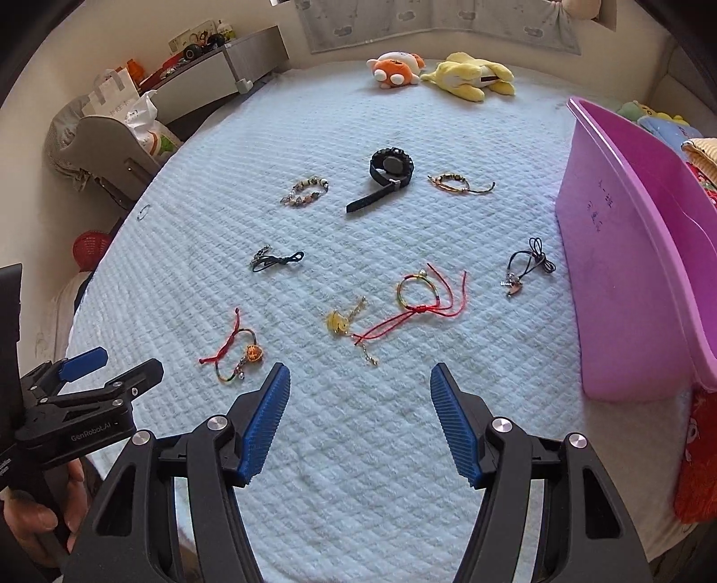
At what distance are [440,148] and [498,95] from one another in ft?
1.313

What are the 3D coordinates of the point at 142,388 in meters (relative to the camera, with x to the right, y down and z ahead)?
(-0.140, 0.053, 0.131)

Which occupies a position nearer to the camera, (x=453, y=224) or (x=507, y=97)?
(x=453, y=224)

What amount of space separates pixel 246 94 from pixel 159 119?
0.406m

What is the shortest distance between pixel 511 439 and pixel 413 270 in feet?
0.861

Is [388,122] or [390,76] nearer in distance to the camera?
[388,122]

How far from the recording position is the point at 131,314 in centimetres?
36.9

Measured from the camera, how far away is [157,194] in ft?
1.762

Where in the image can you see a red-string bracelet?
(421, 296)

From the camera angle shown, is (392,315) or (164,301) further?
(164,301)

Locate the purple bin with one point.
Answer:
[637, 251]

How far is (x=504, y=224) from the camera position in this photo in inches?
12.96

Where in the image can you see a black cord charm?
[527, 267]

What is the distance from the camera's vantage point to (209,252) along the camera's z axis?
1.286ft

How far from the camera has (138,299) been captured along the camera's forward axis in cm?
38.1

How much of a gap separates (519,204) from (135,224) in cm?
82.9

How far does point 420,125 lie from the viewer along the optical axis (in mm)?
469

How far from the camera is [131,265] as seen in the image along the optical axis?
43.4 centimetres

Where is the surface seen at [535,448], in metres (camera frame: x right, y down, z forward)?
(0.057, 0.046, 0.067)

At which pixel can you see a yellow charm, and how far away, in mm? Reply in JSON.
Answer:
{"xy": [341, 321], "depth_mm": 295}

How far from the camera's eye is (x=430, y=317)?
28.4cm
